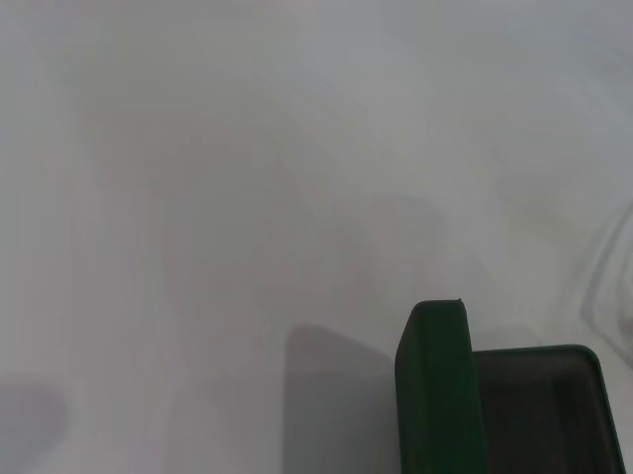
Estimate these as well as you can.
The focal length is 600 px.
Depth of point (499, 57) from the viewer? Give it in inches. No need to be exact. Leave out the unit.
16
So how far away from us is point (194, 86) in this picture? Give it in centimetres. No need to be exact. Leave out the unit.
31
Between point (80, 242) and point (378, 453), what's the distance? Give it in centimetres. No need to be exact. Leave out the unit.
16
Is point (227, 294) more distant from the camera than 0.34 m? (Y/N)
N
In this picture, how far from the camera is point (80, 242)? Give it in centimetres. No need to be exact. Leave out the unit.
26
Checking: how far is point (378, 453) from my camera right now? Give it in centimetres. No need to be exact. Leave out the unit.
26
